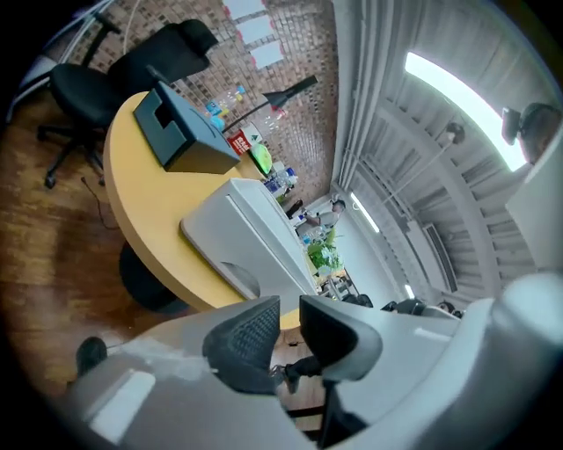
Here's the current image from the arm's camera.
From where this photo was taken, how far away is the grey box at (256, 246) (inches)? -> 5.1
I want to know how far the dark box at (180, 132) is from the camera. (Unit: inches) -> 4.8
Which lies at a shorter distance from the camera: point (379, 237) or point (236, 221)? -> point (236, 221)
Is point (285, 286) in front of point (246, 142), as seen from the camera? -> Yes.
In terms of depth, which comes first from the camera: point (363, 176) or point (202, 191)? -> point (202, 191)
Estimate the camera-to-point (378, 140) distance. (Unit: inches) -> 77.0
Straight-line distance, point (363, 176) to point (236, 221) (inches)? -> 133.7
